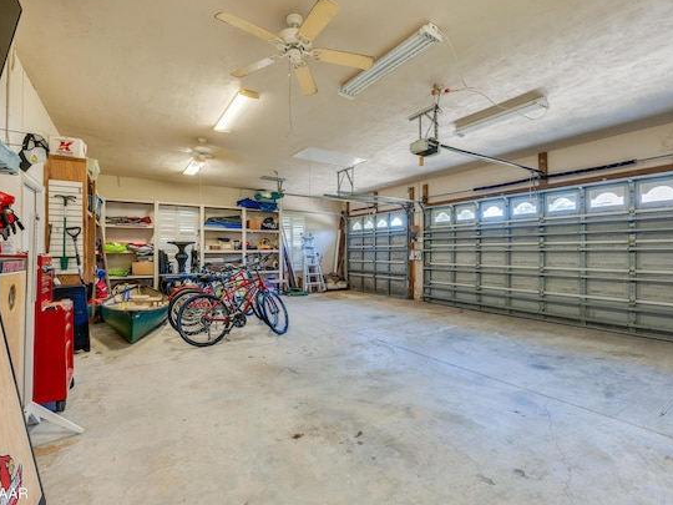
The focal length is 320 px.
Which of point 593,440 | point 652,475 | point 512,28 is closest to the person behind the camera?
point 652,475

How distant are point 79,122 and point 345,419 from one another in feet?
16.4

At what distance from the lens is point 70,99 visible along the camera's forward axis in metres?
3.51

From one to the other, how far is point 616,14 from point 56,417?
4956mm

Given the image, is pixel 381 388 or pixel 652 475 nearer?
pixel 652 475

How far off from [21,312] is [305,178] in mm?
6211

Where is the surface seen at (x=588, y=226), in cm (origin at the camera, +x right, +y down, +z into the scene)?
(410, -43, 526)

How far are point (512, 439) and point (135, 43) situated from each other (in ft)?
13.8

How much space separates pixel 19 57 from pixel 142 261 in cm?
519

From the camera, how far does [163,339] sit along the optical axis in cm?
427

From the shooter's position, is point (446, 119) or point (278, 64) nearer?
point (278, 64)

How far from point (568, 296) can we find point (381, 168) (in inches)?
162

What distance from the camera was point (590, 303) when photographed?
5.25 m

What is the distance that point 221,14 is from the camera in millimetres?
1904

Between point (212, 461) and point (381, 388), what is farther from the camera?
point (381, 388)

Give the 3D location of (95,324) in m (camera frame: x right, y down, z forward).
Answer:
(-3.90, 1.17, 4.98)

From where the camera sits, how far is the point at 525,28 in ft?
8.51

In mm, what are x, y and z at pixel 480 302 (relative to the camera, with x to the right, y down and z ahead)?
(2998, 1041, 6687)

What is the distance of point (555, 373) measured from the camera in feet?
10.7

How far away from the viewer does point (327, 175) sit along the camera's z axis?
7.29 m

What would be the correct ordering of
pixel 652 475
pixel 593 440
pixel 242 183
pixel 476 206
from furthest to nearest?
pixel 242 183 → pixel 476 206 → pixel 593 440 → pixel 652 475

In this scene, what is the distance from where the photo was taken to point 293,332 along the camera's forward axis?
4.70 m

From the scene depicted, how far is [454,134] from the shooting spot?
4.71m
